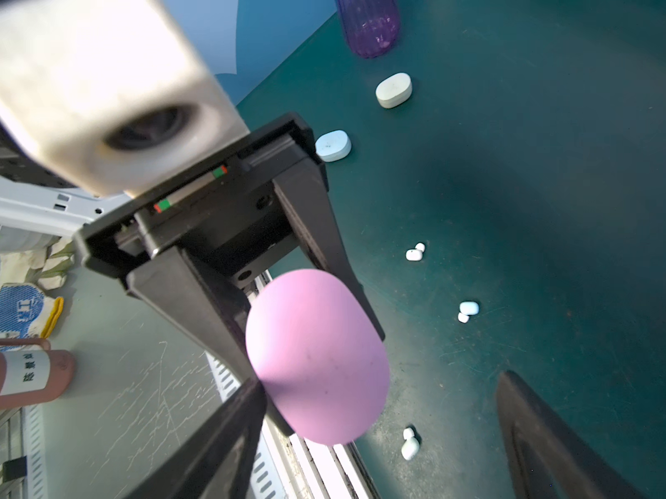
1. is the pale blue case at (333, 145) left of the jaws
yep
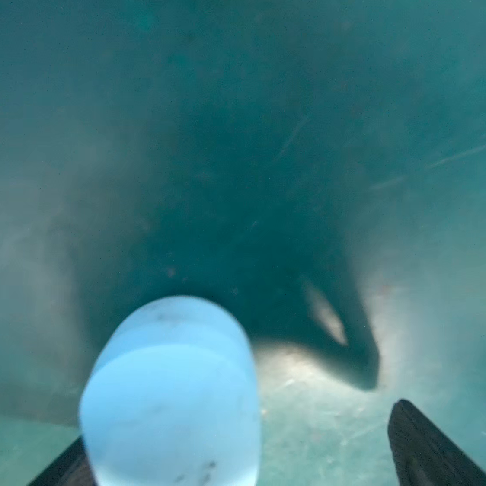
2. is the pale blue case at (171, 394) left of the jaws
yep
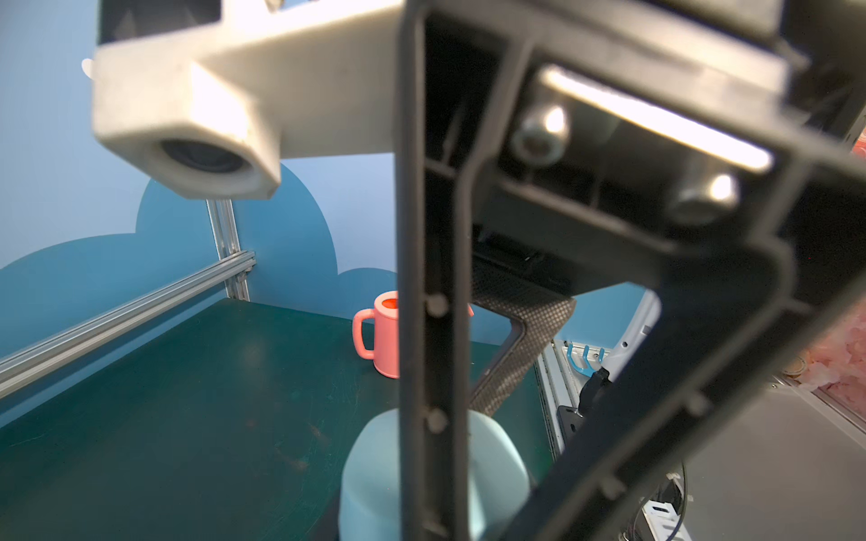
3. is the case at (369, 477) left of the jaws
yep
